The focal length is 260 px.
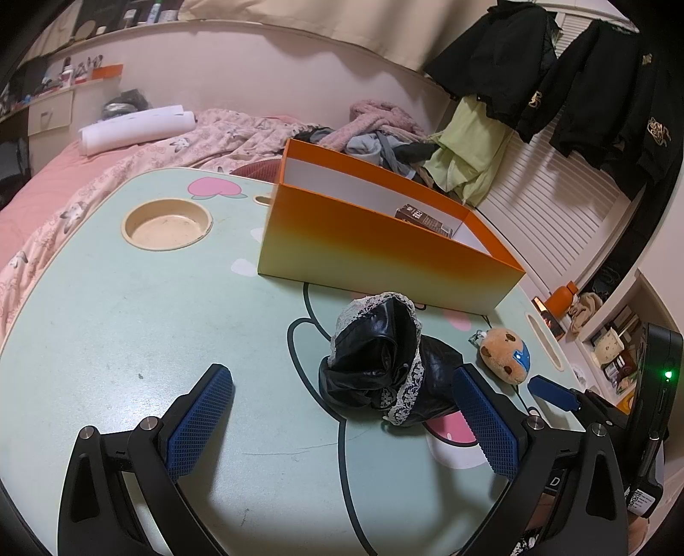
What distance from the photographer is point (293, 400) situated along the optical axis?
12.1 cm

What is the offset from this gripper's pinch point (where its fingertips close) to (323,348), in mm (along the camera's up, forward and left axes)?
(1, 21, 10)

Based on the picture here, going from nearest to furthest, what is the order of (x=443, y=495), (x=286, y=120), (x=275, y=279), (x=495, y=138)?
(x=443, y=495)
(x=275, y=279)
(x=495, y=138)
(x=286, y=120)

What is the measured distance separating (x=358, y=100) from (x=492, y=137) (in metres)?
0.710

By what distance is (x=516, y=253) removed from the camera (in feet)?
2.785

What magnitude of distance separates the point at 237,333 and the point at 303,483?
0.278 feet

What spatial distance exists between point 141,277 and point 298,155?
0.592 ft

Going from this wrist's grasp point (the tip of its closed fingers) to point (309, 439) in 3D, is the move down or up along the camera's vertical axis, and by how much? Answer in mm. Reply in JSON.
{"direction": "down", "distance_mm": 35}

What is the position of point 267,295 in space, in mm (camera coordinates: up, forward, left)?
(-3, 164, 48)

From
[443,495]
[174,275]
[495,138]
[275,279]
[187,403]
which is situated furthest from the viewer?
[495,138]

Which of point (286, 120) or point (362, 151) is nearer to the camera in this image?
point (362, 151)

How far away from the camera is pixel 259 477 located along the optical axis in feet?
0.287

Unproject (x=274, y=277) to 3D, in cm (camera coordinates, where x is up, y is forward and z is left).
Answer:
(0.9, 17.9, 4.7)

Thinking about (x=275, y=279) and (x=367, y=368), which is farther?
(x=275, y=279)

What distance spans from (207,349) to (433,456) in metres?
0.137

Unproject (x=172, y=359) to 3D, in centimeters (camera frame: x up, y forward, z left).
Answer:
(-3.4, 10.8, 8.4)

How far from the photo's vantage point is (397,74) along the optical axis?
3.355ft

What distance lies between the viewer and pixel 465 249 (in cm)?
18.4

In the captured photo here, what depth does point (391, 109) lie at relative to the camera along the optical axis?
1.088 m

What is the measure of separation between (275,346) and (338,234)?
78 mm

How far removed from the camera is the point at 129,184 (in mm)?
191

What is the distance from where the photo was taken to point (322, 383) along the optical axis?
0.126 metres

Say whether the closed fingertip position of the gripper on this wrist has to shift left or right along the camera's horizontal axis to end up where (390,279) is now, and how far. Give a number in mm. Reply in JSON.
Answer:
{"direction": "right", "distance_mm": 37}

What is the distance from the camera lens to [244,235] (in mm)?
200

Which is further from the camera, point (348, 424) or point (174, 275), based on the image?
point (174, 275)

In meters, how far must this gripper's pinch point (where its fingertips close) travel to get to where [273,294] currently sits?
0.066

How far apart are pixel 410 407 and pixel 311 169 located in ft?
0.756
